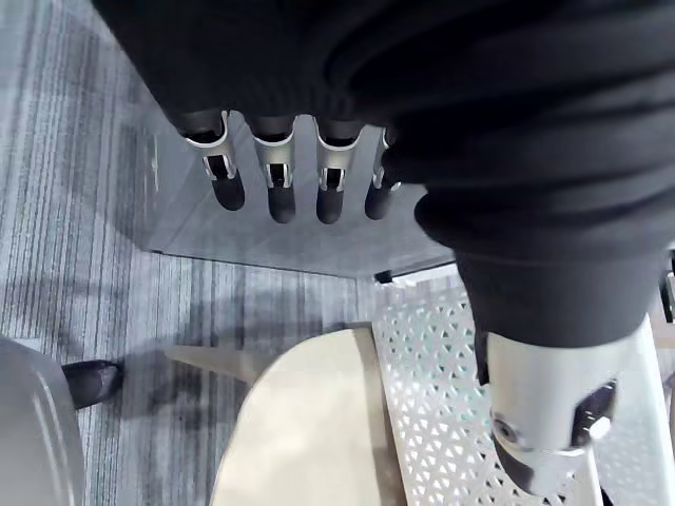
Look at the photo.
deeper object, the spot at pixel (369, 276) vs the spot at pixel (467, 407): The spot at pixel (369, 276).
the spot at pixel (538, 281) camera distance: 6 cm.
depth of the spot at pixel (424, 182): 6 cm.
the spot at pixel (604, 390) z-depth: 8 cm.
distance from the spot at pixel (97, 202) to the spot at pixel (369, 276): 57 cm.
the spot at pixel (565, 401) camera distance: 8 cm.
